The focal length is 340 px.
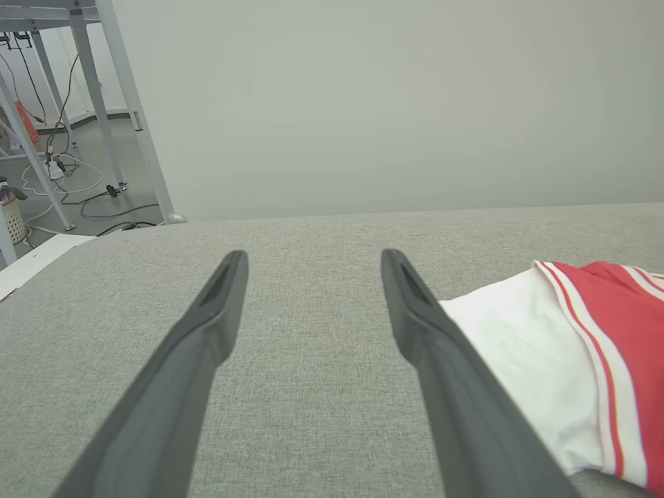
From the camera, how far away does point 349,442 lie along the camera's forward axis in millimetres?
189

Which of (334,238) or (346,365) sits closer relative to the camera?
(346,365)

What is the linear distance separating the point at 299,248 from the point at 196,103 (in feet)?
1.240

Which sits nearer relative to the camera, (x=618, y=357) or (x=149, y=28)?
(x=618, y=357)

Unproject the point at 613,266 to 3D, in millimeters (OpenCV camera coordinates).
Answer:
(225, 14, 285)

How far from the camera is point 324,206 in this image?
2.162ft

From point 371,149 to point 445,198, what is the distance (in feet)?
0.561

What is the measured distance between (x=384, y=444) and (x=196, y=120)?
0.570 meters

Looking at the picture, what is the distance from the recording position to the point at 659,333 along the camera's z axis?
0.231 meters

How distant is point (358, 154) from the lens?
1.964ft

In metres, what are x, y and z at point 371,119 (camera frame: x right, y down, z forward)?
(0.065, -0.217, 0.563)

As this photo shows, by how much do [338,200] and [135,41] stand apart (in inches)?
17.04

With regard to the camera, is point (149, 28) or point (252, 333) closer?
point (252, 333)

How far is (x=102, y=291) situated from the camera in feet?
0.996

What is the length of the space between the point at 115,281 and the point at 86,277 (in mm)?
41

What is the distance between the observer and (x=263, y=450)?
0.185 metres

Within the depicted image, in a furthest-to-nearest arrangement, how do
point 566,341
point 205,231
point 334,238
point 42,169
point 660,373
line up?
point 42,169, point 205,231, point 334,238, point 566,341, point 660,373

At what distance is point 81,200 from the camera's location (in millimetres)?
1355

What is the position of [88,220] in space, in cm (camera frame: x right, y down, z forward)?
(-93.1, -10.7, 119.8)

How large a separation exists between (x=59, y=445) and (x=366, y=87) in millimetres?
558

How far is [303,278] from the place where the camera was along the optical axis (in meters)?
0.303

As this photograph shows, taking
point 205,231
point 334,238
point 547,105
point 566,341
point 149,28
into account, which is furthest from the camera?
point 547,105

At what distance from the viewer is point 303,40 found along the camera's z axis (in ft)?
1.623
